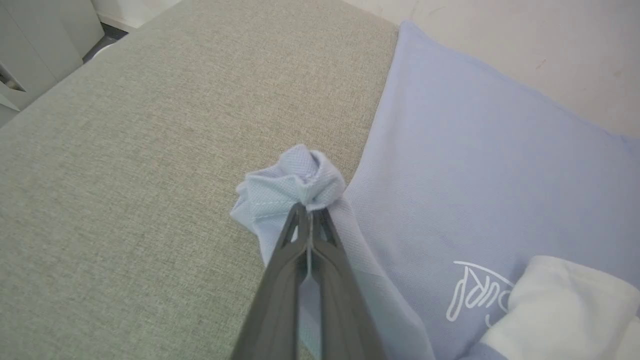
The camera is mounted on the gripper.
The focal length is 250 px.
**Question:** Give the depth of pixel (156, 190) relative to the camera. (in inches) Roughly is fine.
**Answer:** 6 in.

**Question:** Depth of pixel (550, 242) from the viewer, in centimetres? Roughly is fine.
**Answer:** 18 cm.

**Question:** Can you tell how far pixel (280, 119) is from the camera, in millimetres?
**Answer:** 191 mm.

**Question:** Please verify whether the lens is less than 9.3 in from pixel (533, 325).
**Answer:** Yes.

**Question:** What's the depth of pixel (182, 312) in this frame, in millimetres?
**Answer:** 123 mm.

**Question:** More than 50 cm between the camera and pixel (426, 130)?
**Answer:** No.

